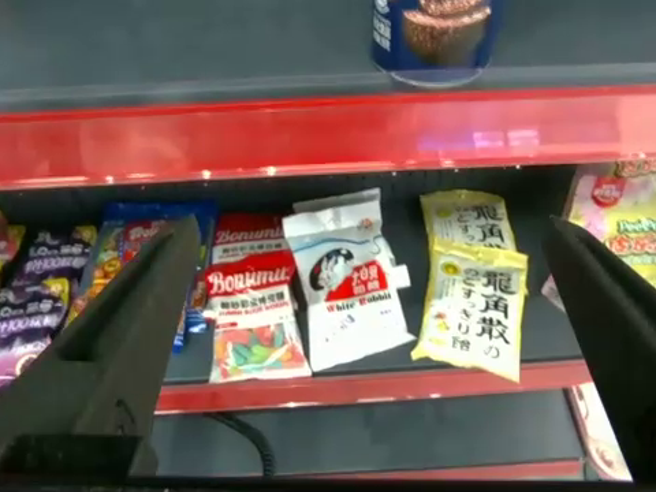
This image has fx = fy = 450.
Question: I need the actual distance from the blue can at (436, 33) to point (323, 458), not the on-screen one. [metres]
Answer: 0.852 m

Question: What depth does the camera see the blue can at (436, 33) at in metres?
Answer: 0.213 m

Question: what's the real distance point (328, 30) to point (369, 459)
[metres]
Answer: 0.828 m

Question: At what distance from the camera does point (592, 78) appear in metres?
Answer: 0.233 m

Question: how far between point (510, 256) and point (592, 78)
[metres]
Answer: 0.444 m

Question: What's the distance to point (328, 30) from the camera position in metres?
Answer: 0.270 m

